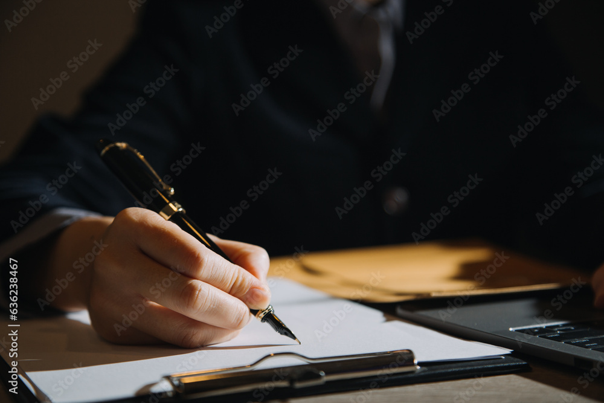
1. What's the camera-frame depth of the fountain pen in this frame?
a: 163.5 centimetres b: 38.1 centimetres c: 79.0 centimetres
b: 38.1 centimetres
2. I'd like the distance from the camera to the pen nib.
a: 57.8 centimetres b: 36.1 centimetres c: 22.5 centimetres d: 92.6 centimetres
b: 36.1 centimetres
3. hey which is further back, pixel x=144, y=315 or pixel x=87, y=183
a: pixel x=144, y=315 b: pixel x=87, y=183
b: pixel x=87, y=183
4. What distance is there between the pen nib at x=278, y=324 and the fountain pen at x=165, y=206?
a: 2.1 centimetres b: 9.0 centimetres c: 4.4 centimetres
b: 9.0 centimetres
